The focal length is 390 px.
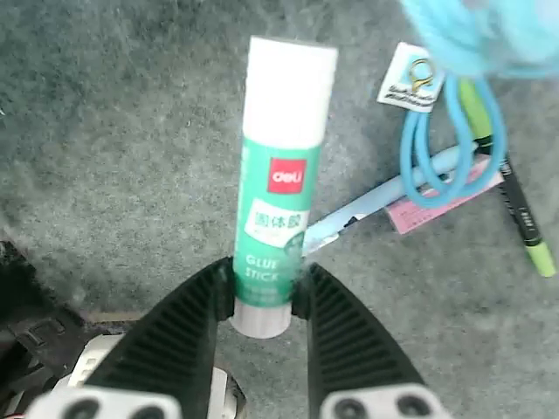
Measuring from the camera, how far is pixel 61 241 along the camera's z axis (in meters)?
0.242

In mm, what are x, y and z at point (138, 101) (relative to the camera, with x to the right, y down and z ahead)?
(-82, -60, 218)

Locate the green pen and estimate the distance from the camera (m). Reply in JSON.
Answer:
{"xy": [511, 205], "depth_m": 0.227}

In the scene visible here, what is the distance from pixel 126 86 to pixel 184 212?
76mm

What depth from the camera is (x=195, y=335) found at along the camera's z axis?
9.7 centimetres

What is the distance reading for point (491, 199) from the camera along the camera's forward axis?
0.230m

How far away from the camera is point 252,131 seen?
104 mm

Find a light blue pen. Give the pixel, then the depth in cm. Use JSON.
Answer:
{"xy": [377, 198], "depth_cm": 22.5}

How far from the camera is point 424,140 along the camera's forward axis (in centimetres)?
21.3

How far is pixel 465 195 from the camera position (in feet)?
0.700

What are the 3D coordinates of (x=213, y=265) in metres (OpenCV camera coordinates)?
(-0.023, 0.018, 0.124)

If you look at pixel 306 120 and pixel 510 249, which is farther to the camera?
pixel 510 249

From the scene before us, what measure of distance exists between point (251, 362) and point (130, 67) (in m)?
0.195

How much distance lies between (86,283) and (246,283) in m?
0.170

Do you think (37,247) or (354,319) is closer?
(354,319)

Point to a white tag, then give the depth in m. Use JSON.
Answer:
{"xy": [410, 78], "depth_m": 0.207}

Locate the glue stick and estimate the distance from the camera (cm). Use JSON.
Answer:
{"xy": [279, 175], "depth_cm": 10.5}

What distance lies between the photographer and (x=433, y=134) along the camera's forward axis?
220mm

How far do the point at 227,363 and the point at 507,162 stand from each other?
0.211m

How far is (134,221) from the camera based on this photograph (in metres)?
0.236

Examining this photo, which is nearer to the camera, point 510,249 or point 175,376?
point 175,376
